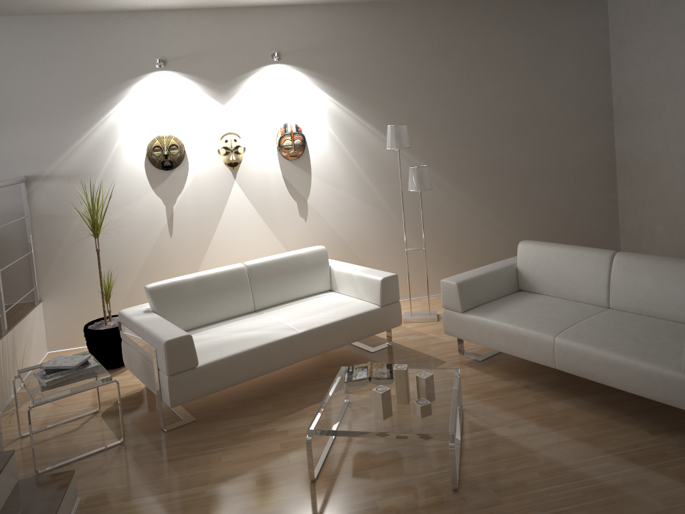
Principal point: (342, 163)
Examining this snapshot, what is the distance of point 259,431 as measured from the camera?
3.33 m

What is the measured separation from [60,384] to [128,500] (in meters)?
0.77

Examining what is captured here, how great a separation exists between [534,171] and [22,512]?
15.8 feet

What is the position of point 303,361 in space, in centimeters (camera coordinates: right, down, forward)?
(-29, 145, 429)

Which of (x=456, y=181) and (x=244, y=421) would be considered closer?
(x=244, y=421)

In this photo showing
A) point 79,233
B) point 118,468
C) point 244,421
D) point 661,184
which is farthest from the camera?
point 661,184

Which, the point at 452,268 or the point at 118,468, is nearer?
the point at 118,468

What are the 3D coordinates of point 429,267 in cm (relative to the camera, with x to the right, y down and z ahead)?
(83, 99, 559)

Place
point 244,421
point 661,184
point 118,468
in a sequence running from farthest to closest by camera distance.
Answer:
point 661,184 > point 244,421 > point 118,468

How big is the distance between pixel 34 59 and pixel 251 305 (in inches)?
107

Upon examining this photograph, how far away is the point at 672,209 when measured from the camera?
17.3 feet

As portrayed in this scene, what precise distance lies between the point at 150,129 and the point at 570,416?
380cm

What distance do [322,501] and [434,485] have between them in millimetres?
522

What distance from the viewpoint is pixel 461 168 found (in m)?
5.61

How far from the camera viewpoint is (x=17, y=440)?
347 centimetres

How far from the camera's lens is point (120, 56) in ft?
16.2

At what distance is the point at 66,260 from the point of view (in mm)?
4924

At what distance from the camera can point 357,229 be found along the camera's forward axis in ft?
17.8

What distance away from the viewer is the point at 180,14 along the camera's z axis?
5025mm

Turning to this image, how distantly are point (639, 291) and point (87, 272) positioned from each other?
421cm

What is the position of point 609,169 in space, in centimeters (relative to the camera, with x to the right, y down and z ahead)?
(271, 7, 594)

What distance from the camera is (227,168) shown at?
516 cm
